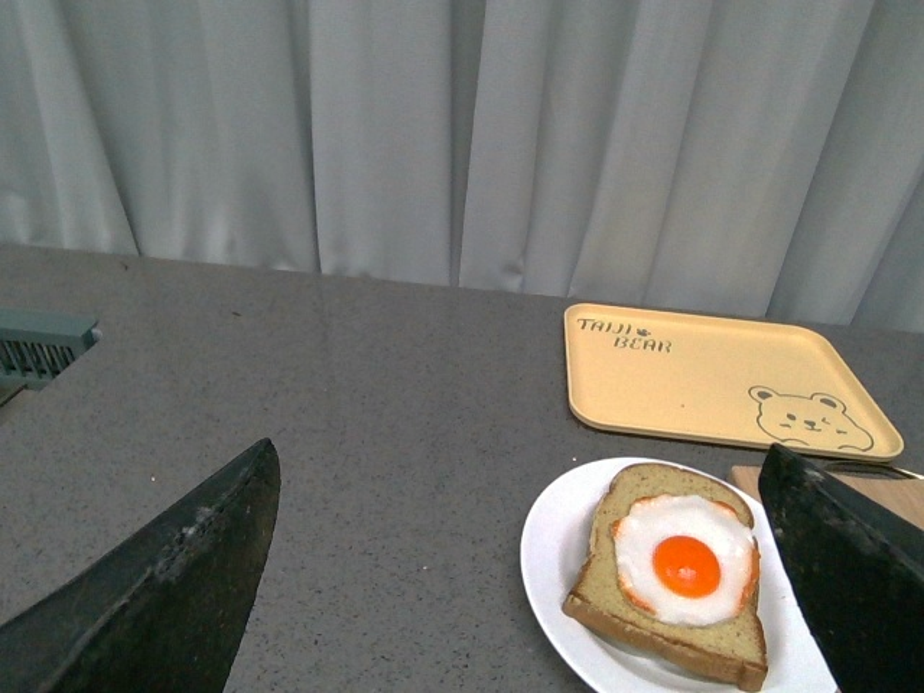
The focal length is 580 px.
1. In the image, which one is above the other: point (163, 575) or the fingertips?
the fingertips
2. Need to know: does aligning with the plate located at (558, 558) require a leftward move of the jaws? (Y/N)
N
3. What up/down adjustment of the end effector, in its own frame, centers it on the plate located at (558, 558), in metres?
0.243 down
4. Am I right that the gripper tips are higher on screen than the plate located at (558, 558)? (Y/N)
Y
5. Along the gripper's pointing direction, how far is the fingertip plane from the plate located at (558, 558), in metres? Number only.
0.186
